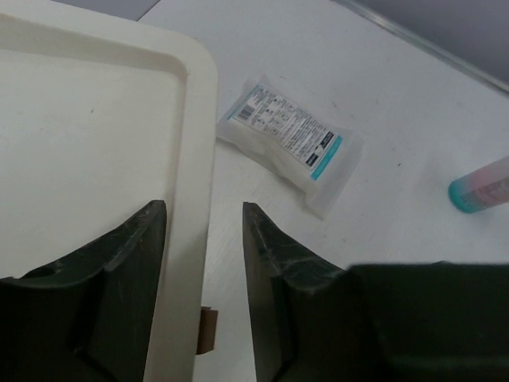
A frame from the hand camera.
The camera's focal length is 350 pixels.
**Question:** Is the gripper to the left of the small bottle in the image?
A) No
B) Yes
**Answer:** B) Yes

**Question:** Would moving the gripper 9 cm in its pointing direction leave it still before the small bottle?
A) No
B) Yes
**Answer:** B) Yes

